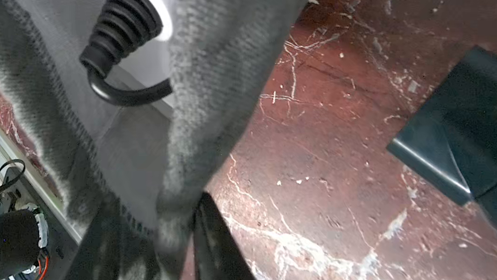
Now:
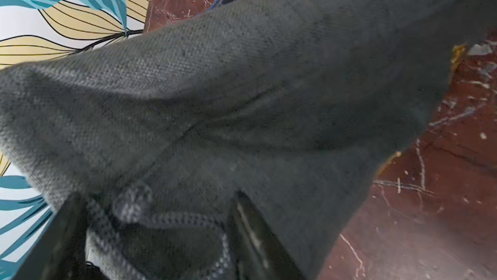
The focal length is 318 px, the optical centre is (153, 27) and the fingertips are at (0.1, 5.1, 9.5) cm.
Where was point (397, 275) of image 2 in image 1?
[262, 166]
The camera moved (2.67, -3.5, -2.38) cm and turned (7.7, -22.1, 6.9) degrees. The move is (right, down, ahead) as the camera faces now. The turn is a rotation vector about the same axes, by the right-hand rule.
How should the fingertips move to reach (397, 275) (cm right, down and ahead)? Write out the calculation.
Same point in image 1: (262, 166)
Lens distortion: small
Corrected for the turn = (262, 166) rotated by (-7.7, 22.1, -6.9) degrees = (476, 241)
Parallax in x = 476 - 397 = 79 px
Pixels from centre = 476 - 153 = 323 px
Depth = (focal length * move right - pixels from centre * move ahead) / parallax = (318 * 2.67 - 323 * (-2.38)) / 79 = (849.06 - (-768.74)) / 79 = 1617.8 / 79 = 20.5 cm
Right of the camera: about 15.8 cm
Down from the camera: about 14.9 cm
From the fingertips = (right, down, depth) - fingertips = (15.8, 14.9, 20.5) - (0.1, 5.1, 9.5) = (15.7, 9.8, 11.0) cm
If I closed now, would that point be between the fingertips? no
